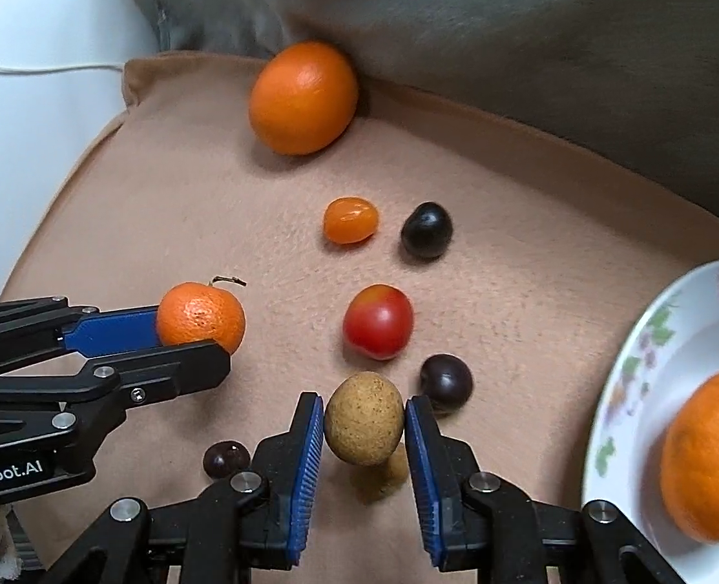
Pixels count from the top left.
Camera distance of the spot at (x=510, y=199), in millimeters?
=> 193
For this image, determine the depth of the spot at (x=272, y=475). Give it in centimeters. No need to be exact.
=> 8
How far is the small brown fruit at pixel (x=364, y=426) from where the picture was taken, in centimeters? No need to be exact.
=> 11
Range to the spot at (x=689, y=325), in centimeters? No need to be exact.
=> 13
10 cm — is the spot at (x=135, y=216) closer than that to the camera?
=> No.
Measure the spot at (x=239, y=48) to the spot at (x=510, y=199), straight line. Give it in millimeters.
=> 253
